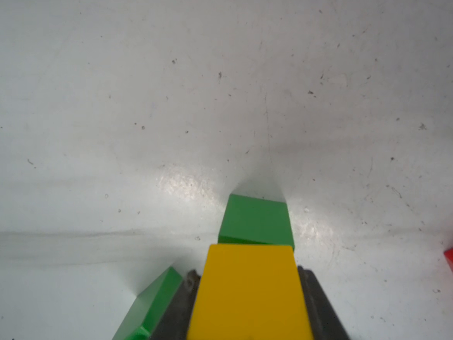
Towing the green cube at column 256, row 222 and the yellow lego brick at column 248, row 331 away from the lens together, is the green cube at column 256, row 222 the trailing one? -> no
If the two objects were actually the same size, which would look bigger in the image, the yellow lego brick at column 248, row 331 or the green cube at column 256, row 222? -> the yellow lego brick
